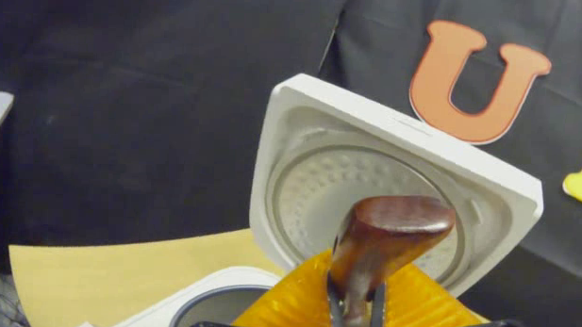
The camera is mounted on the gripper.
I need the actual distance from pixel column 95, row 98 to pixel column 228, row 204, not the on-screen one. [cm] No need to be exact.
around 59 cm

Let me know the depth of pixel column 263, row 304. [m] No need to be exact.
around 0.10 m

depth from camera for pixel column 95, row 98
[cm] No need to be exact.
around 83 cm

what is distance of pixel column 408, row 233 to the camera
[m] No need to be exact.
around 0.07 m

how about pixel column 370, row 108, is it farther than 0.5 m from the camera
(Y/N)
N

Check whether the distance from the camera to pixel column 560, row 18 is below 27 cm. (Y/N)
N

